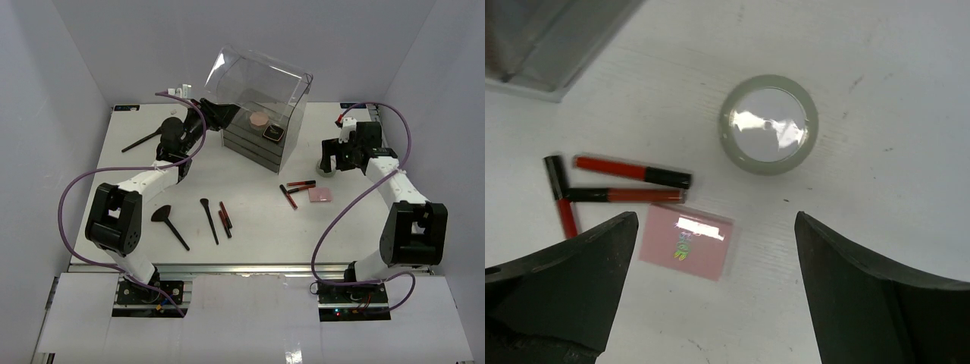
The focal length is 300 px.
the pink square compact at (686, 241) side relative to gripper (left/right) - Left
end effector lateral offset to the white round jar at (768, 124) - Right 1.4 in
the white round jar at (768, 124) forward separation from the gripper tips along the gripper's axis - 3.5 in
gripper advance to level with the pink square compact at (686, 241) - 1.7 in
